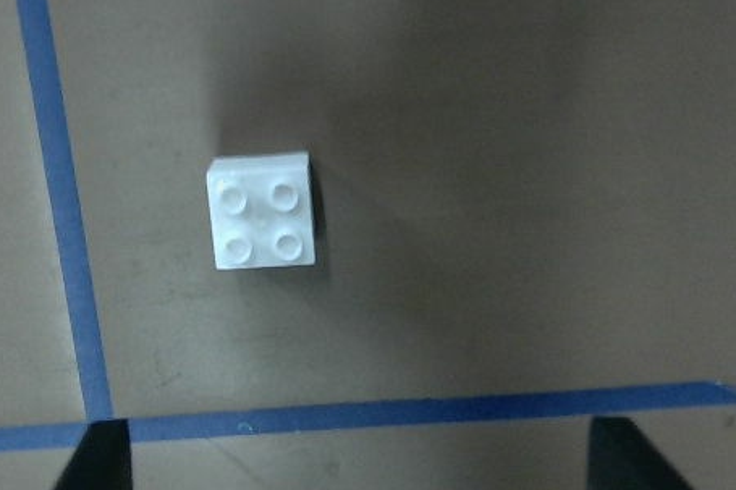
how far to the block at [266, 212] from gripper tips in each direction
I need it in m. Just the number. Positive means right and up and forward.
(-0.025, 0.032, 0.078)

